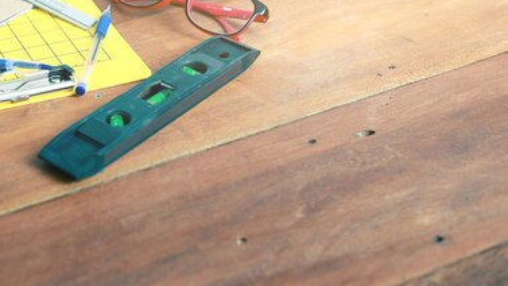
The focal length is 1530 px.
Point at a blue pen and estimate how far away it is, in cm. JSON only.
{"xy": [93, 51], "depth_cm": 118.0}
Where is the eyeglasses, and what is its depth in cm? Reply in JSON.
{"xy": [197, 3], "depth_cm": 124.5}
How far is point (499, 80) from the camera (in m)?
1.185
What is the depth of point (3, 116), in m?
1.114
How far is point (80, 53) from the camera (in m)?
1.181
